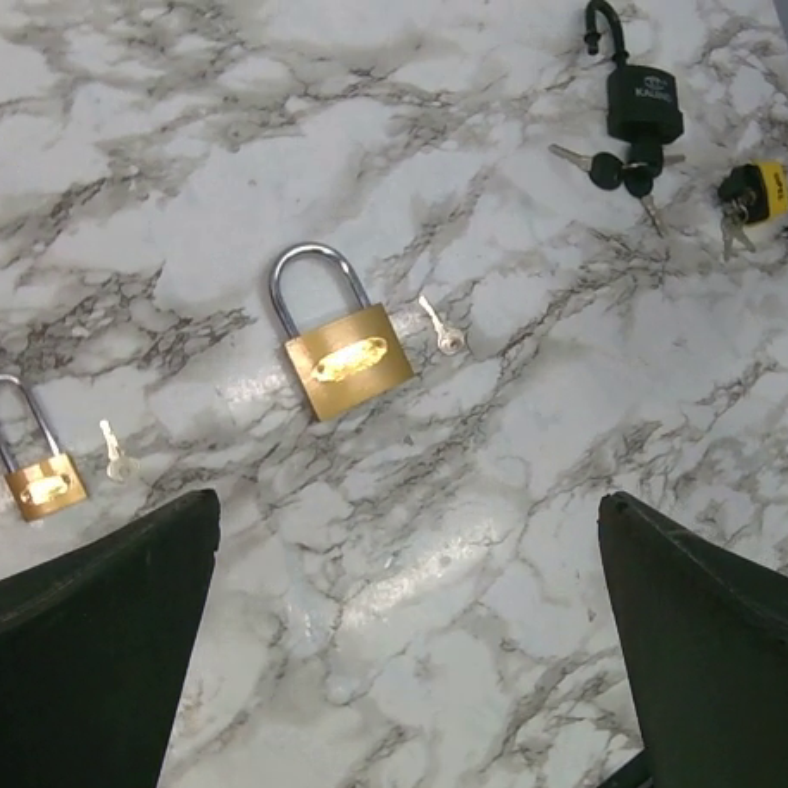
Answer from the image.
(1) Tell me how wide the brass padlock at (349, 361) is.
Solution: 5.9 centimetres
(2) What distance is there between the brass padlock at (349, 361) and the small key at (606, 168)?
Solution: 25.8 centimetres
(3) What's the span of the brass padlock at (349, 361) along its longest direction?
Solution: 10.0 centimetres
